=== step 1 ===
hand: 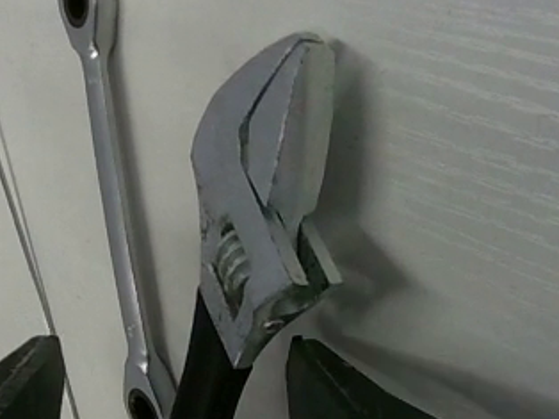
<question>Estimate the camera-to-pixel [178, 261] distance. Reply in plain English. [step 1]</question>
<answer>I'd estimate 186 mm.</answer>
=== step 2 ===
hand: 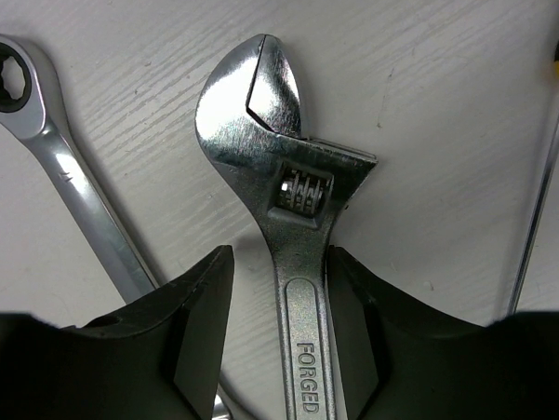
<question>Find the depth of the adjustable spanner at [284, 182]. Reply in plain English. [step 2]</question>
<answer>Its depth is about 131 mm.</answer>
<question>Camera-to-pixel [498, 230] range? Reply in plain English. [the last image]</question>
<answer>Depth: 137 mm.</answer>
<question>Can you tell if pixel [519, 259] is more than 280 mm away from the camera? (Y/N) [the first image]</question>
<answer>N</answer>
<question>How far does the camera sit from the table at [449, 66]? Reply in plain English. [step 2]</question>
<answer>123 mm from the camera.</answer>
